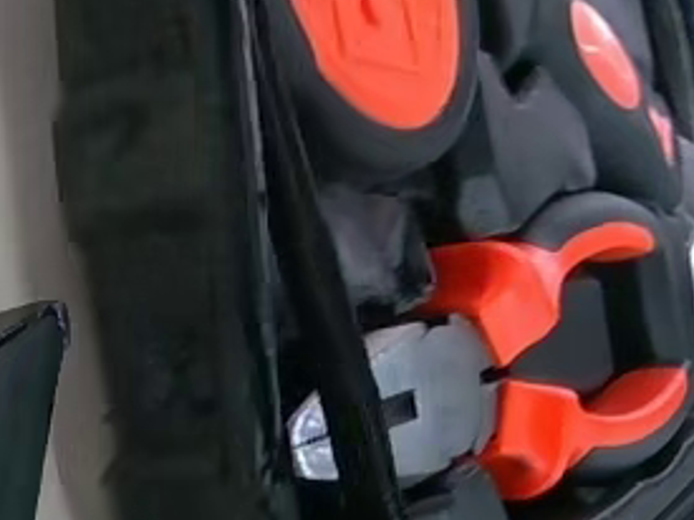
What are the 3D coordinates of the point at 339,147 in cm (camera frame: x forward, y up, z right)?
(13.6, 1.5, -0.1)

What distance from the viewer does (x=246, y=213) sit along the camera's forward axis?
0.112 meters

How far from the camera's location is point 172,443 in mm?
116

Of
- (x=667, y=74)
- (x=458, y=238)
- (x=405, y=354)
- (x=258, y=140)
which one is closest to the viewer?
(x=258, y=140)

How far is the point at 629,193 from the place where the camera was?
0.242 metres

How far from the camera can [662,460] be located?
0.672ft

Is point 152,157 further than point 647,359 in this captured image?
No

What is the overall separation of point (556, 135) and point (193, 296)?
113 millimetres

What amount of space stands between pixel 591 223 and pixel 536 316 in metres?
0.034

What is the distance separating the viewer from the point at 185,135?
115mm

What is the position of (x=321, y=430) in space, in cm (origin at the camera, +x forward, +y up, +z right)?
(12.2, -2.1, -0.3)

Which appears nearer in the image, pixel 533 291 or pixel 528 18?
pixel 533 291

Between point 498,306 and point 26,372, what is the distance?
0.094m

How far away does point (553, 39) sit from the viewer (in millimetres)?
213

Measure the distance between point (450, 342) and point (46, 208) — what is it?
64 millimetres

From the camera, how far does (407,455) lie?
0.139 meters

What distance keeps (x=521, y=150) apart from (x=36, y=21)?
0.306ft

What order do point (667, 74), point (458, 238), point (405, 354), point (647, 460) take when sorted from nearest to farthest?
point (405, 354), point (458, 238), point (647, 460), point (667, 74)

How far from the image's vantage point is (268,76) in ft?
0.395

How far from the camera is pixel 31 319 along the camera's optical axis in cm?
9.3

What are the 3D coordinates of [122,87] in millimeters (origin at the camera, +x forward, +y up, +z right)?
(121, 21, -27)

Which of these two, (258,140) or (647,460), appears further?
(647,460)

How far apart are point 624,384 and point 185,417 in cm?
12.5
